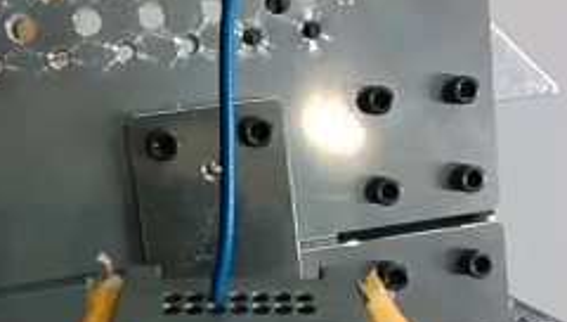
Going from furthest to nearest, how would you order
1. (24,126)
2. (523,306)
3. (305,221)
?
(523,306) > (305,221) > (24,126)

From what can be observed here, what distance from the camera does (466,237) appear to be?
252mm

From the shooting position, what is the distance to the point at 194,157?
22.4cm

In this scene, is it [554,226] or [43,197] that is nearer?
[43,197]

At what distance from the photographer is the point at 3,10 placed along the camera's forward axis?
8.34 inches

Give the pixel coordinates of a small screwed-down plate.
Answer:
(211,190)

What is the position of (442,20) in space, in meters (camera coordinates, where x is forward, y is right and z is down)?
(0.244, 0.052, -0.046)

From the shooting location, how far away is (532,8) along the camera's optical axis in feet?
0.943

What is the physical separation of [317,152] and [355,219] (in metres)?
0.026

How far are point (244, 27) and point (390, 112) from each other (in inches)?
2.23

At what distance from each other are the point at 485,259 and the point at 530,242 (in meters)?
0.058

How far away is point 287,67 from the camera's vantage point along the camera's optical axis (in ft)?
0.766

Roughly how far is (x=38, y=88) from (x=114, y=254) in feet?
0.187

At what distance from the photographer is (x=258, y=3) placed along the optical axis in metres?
0.230

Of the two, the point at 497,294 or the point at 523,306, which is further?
the point at 523,306

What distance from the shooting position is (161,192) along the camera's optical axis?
0.728ft

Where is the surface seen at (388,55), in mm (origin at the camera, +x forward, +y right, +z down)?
(241, 34, -34)

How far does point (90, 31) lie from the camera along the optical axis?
0.218 meters
